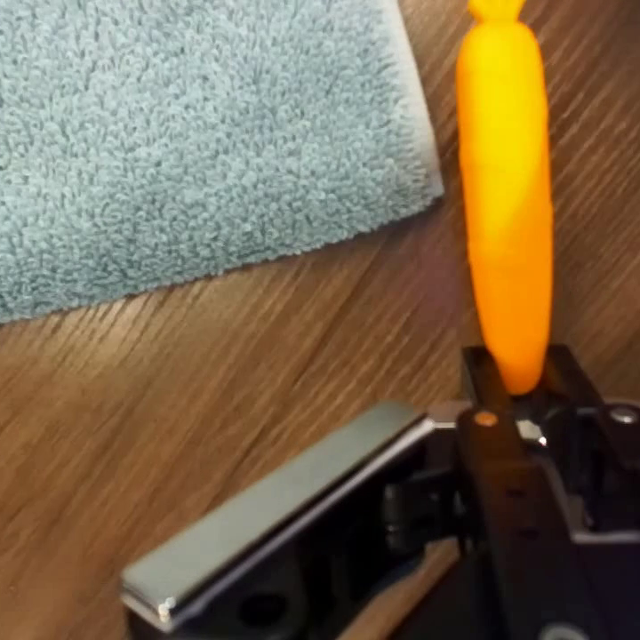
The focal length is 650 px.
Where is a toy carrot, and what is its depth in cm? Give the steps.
Position in the image: (506, 178)
Edges: (463, 199), (551, 195)
Size in pixels = sqrt((551 - 463)^2 + (199 - 195)^2) = 88 px
Actual size: about 2.1 cm
Distance = focal length * actual size / size in pixels = 650 * 2.1 / 88 = 15.5 cm
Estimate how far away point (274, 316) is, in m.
0.19
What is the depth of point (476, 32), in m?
0.15
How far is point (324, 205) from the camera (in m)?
0.17
